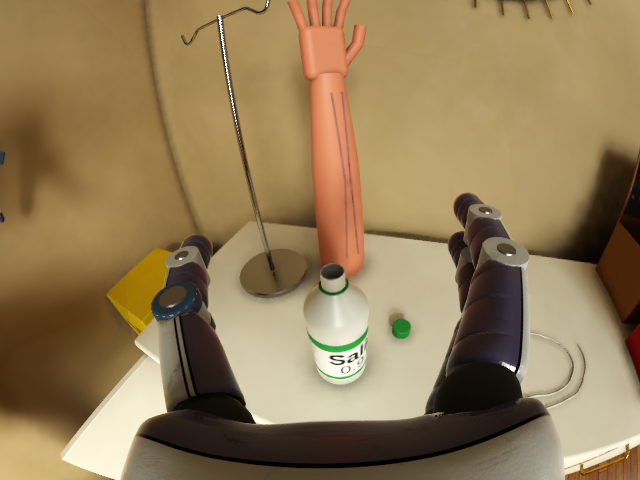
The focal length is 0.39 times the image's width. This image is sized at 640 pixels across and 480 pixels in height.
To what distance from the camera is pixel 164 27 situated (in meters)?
0.519

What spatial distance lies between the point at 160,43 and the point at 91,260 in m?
0.777

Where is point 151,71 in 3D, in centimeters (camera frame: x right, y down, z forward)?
(-62.2, -62.2, 62.8)

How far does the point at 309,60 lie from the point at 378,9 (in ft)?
0.997

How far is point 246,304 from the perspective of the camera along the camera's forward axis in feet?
1.511

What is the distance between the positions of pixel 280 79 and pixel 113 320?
3.104 feet

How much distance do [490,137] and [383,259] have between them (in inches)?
15.20

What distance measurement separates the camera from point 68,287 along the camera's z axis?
48.3 cm

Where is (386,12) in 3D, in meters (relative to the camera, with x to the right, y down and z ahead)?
(0.145, -0.497, 0.374)

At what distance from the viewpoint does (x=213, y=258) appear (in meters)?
0.599

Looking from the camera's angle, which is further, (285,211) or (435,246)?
(285,211)

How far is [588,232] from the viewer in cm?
42.7

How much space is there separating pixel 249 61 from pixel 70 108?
0.573m

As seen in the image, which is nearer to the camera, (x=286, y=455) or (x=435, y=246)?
(x=286, y=455)

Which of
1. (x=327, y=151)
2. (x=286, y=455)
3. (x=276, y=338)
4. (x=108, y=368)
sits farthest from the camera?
(x=108, y=368)

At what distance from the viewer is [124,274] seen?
0.693 m

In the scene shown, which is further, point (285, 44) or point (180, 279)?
point (285, 44)

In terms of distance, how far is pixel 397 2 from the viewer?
1.148 feet

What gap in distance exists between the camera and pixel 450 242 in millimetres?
126

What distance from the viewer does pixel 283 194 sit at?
0.760 metres

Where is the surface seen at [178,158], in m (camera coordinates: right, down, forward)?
(-0.551, -0.317, 0.834)

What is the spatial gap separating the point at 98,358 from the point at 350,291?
3.094ft

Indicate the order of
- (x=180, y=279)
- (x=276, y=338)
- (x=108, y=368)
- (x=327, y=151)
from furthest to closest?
(x=108, y=368), (x=276, y=338), (x=327, y=151), (x=180, y=279)
